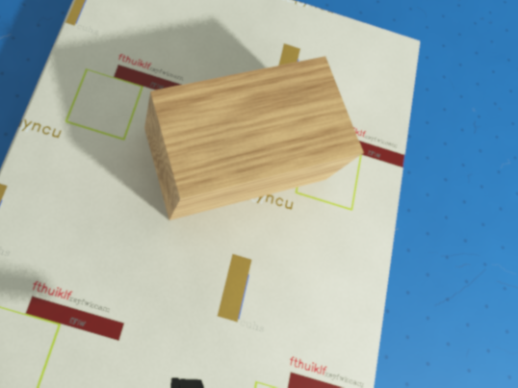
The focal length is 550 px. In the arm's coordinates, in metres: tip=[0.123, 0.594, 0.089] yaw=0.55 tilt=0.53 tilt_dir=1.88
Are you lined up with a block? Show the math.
Block: at (247, 135)
Spot straight below the gripper: (60, 373)
Gap right in the picture ≈ 0.054 m
Gap up in the picture ≈ 0.073 m
Picture right, in the arm's axes = (cos(yaw), sin(yaw)) = (cos(0.55), sin(0.55)) = (0.853, 0.523)
Picture up, in the arm's axes = (-sin(yaw), cos(yaw)) = (-0.523, 0.853)
Move = gap right * picture right + gap up * picture up = 0.054 * (0.853, 0.523) + 0.073 * (-0.523, 0.853) = (0.008, 0.091) m
Goal = tip + move = (0.123, 0.594) + (0.008, 0.091) = (0.131, 0.685) m
Length of the move = sqrt(0.008^2 + 0.091^2) = 0.091 m
Lined up (within 0.02 m)? 0.091 >= 0.02, so no
